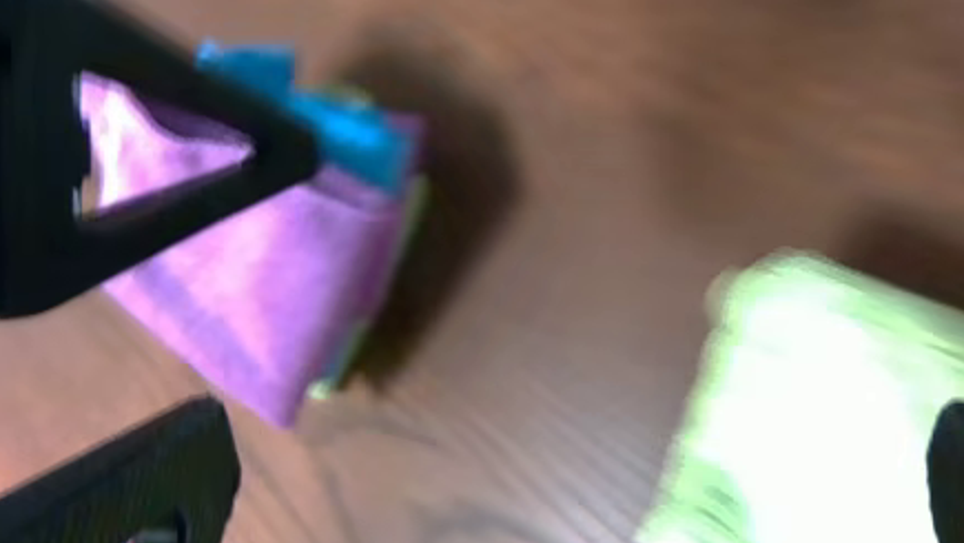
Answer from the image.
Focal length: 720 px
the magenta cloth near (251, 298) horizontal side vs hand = left
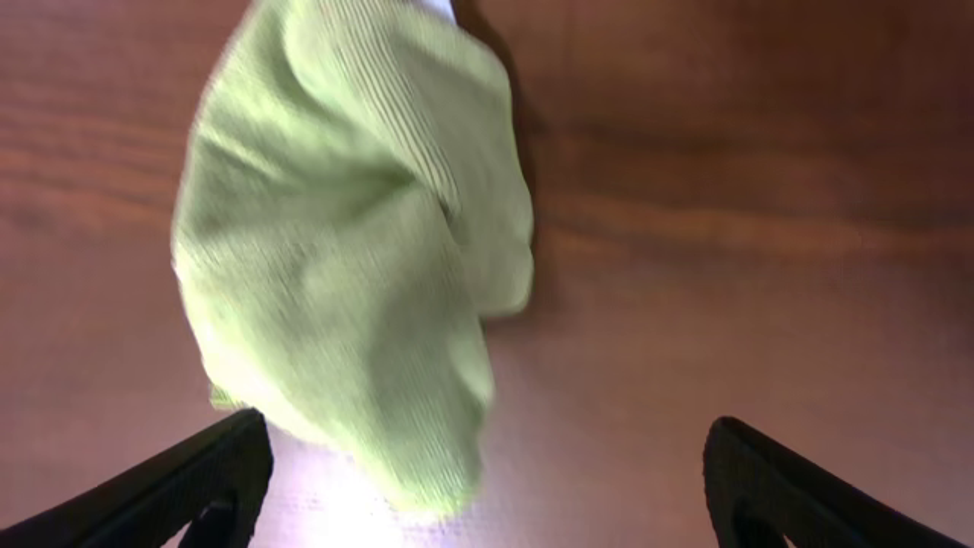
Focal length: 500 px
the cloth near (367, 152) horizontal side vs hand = left
